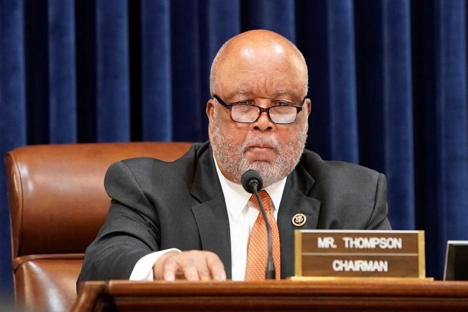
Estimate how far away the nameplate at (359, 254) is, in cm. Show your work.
Edge pixels: (294, 253), (425, 254)
Real size across the view ≈ 16.6 cm
Size in pixels = √((425 - 294)² + (254 - 253)²) = 131 px
Focal length ≈ 2660 px
Depth = focal length · real size / size in pixels = 2660 · 16.6 / 131 = 337.1 cm
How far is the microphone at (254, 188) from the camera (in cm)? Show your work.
Edge pixels: (247, 169), (275, 277)
Real size across the view ≈ 14.7 cm
Size in pixels = √((275 - 247)² + (277 - 169)²) = 112 px
Depth = focal length · real size / size in pixels = 2660 · 14.7 / 112 = 349.1 cm
